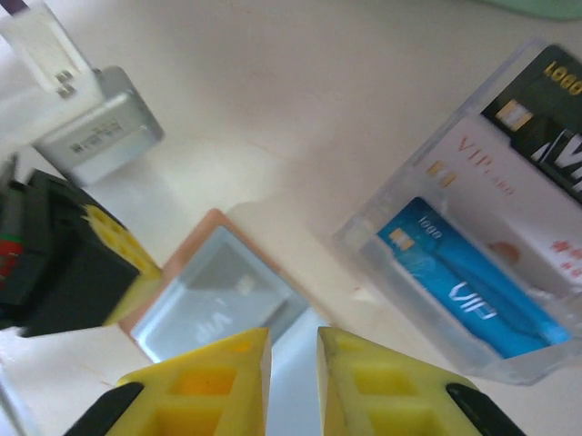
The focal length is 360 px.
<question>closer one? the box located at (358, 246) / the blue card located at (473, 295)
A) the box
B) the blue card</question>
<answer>B</answer>
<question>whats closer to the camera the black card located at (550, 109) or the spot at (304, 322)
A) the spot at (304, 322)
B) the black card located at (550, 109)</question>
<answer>B</answer>
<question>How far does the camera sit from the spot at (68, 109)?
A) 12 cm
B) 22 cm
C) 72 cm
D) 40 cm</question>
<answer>A</answer>
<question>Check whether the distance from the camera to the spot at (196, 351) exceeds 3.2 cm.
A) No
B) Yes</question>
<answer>B</answer>
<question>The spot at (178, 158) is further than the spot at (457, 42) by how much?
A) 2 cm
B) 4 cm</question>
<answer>B</answer>
